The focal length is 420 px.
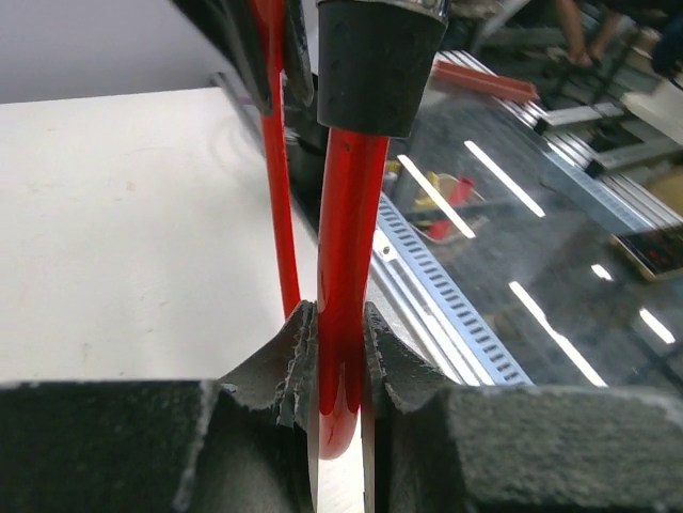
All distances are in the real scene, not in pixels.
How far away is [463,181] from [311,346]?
549 mm

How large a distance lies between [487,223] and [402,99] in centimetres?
50.6

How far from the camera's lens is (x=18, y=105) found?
53.7 cm

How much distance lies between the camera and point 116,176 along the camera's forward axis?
1.591 feet

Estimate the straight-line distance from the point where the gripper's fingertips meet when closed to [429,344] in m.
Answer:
0.286

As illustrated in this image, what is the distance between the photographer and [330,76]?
3.10 inches

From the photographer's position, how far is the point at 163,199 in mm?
475

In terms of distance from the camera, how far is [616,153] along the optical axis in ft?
2.323

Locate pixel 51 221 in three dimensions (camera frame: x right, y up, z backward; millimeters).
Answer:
(-299, 40, -426)

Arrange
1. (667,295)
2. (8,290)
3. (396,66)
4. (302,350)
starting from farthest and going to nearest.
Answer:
(667,295) → (8,290) → (302,350) → (396,66)

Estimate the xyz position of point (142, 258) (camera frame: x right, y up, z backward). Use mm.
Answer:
(-200, 3, -418)

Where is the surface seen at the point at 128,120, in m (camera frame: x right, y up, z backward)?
(-0.286, 0.188, -0.557)

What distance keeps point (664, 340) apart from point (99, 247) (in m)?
0.625

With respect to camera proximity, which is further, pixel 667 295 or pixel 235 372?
pixel 667 295

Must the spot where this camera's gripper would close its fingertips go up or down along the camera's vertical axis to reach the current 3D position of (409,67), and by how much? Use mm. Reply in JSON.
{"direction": "up", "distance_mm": 54}

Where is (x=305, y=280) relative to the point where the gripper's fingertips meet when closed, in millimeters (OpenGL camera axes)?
(-38, -3, -288)

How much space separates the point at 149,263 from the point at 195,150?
19.3 cm

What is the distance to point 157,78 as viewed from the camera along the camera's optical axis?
2.125 ft

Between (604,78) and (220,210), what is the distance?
3210 millimetres

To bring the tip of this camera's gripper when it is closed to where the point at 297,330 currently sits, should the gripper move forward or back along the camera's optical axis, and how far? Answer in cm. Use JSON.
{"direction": "back", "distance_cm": 3.8}

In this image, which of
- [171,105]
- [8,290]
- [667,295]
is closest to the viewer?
[8,290]

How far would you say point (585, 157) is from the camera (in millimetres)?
720

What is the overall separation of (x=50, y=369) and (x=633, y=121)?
1012mm

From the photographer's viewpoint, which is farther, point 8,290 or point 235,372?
point 8,290

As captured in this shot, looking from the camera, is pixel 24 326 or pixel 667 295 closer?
pixel 24 326

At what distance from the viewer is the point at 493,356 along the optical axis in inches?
16.49

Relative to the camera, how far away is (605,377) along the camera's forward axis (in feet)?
1.401
